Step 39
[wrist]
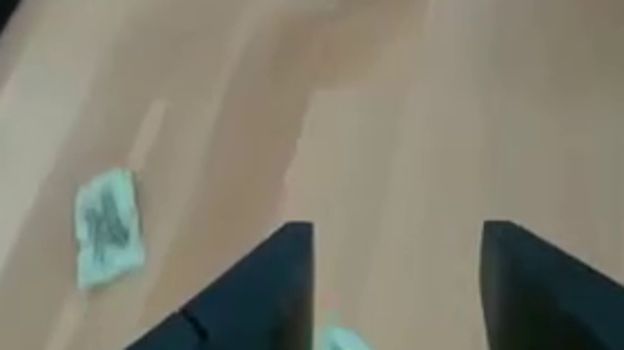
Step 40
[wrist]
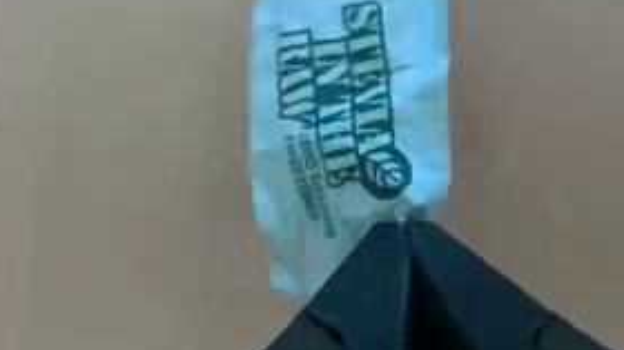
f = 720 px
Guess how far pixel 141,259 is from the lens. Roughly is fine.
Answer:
Maybe 13 centimeters.
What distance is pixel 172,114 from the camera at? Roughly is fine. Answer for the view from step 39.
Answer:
I'd estimate 38 centimeters.
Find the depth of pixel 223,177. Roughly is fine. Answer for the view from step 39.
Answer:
Approximately 34 centimeters.
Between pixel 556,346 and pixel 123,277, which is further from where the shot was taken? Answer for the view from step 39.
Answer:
Pixel 123,277 sits farther back.
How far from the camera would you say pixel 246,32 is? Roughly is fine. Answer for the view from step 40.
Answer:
Close to 13 centimeters.
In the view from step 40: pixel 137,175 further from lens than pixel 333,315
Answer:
Yes
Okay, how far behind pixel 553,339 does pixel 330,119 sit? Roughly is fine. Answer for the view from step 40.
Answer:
About 4 centimeters.
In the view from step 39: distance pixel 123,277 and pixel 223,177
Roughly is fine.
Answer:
6 centimeters
